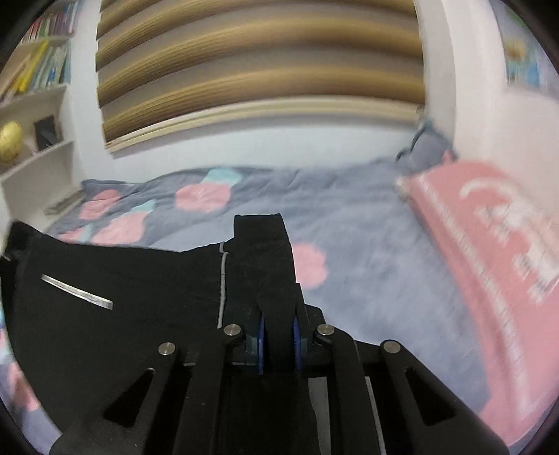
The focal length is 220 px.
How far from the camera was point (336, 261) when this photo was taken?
39.5cm

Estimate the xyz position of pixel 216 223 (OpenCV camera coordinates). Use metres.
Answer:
(-0.163, -0.026, 0.551)

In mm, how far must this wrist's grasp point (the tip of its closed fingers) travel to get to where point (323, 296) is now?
227

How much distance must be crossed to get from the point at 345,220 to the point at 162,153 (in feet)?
2.601

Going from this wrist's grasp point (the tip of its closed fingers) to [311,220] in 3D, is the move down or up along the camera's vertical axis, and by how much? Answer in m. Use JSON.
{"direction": "up", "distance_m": 0.066}

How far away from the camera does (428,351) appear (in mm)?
214

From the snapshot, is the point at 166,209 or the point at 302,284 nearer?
the point at 302,284

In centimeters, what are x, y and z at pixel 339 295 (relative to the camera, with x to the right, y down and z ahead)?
(10.3, 10.3, 33.3)

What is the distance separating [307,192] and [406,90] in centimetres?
58.3

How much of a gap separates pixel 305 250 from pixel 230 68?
2.222ft

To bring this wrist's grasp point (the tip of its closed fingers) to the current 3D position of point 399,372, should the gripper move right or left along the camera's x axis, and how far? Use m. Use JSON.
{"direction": "right", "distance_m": 0.039}

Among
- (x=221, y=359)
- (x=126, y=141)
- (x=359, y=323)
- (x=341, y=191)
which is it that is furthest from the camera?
(x=126, y=141)

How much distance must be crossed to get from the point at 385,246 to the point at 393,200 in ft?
0.687

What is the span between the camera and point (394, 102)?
60.1cm

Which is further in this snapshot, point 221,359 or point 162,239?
point 162,239

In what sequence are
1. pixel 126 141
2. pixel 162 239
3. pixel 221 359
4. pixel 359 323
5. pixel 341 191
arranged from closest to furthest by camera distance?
pixel 221 359 → pixel 359 323 → pixel 162 239 → pixel 341 191 → pixel 126 141

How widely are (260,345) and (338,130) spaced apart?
2.634ft

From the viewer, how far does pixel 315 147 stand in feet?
2.486

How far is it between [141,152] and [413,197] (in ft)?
3.513

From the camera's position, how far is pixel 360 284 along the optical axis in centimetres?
34.4

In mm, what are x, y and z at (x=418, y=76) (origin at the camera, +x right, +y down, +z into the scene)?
(544, -605, 521)

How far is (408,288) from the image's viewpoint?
314mm

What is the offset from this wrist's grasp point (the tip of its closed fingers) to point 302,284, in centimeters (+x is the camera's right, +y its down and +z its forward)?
(4.1, 5.2, 22.9)

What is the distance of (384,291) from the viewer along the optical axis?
1.059 ft

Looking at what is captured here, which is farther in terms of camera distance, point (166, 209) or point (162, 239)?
point (166, 209)

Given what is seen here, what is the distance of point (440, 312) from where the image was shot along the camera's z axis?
0.839 ft

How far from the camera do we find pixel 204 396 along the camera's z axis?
45mm
